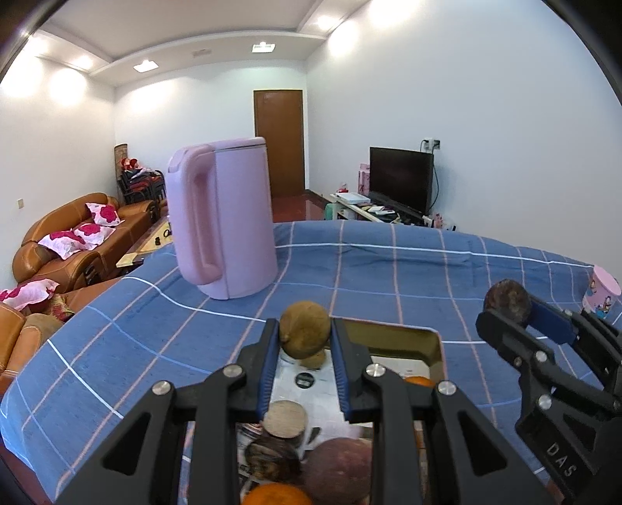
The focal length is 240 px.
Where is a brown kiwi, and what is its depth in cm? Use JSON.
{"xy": [305, 328], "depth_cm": 10.7}
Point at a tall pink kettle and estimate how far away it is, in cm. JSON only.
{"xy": [223, 217], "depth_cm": 27.3}
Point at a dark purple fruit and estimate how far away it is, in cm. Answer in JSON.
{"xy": [336, 468], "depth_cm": 9.7}
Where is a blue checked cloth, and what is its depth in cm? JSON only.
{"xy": [388, 272], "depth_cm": 35.5}
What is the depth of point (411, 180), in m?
1.514
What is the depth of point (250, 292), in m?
0.334
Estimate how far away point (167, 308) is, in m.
0.290
